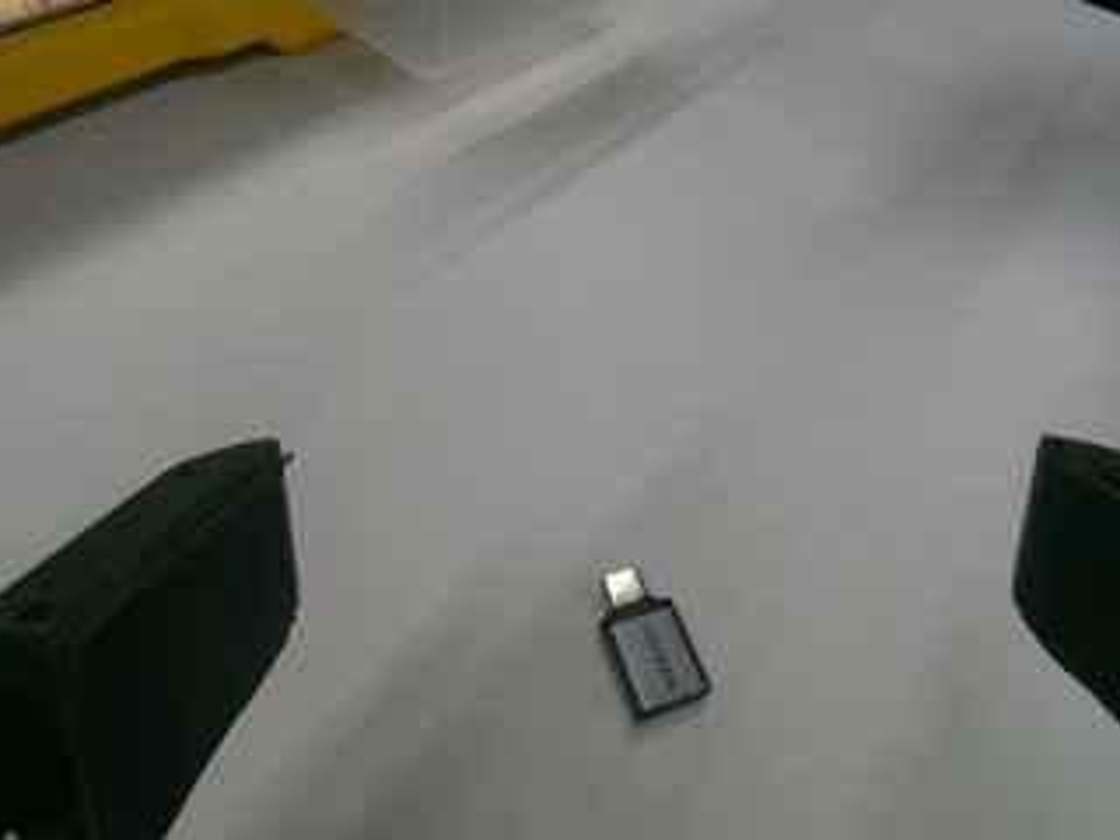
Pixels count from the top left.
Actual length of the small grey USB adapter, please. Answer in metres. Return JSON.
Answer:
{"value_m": 0.028}
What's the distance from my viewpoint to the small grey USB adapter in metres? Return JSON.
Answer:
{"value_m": 0.139}
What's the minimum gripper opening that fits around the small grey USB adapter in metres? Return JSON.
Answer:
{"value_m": 0.013}
